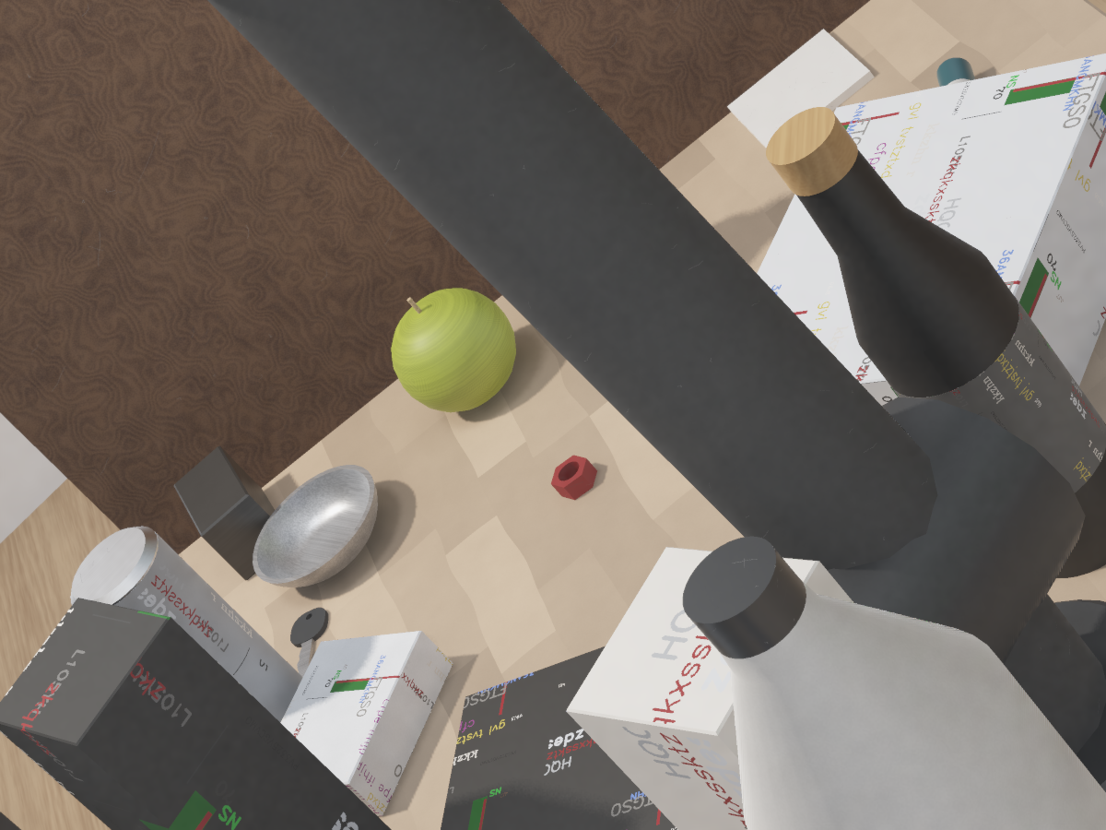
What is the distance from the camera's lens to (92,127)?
1.562 meters

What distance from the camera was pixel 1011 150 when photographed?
4.206 ft

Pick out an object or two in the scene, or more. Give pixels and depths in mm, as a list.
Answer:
- nut (574,477): 1405 mm
- box (368,708): 1343 mm

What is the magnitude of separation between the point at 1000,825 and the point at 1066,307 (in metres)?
0.493

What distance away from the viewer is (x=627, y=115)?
1651 mm

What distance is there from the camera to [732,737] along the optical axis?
89.2cm

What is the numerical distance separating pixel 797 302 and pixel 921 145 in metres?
0.099

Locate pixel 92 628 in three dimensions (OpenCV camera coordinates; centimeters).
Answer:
(-19.3, 8.9, 118.9)

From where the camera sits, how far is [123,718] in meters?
1.148

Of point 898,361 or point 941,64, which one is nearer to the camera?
point 898,361

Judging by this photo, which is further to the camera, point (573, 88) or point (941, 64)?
point (941, 64)

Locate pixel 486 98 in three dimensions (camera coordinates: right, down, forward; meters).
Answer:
(-0.021, -0.100, 0.900)

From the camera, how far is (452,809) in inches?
49.92

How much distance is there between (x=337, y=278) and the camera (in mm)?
1646

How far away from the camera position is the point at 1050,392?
1.116 metres

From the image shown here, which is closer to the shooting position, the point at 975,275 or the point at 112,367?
the point at 975,275

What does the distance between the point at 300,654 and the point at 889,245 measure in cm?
49.7

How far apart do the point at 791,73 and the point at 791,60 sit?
0.49 inches
